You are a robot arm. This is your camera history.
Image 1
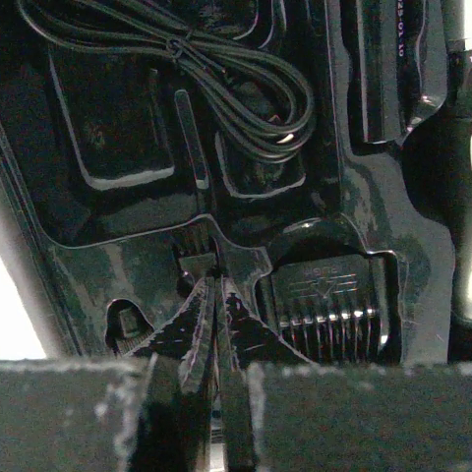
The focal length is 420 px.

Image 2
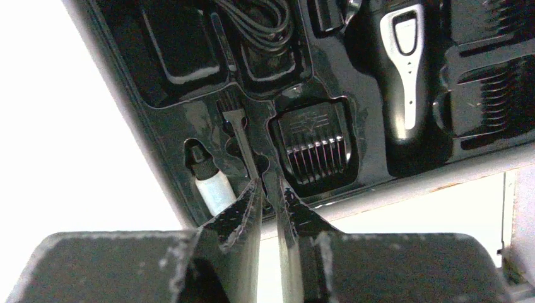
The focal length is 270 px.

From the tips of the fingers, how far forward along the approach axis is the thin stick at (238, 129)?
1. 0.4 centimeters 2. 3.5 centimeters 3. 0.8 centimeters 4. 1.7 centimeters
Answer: 2
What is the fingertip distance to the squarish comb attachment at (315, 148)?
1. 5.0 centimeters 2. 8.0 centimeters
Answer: 1
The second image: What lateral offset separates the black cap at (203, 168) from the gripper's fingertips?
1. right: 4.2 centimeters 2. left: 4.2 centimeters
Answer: 2
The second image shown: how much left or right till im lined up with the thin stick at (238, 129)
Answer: left: 1.8 centimeters
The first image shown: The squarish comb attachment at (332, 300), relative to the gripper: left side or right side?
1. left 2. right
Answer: 2
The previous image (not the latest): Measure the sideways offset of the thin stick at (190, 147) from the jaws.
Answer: left: 0.9 centimeters
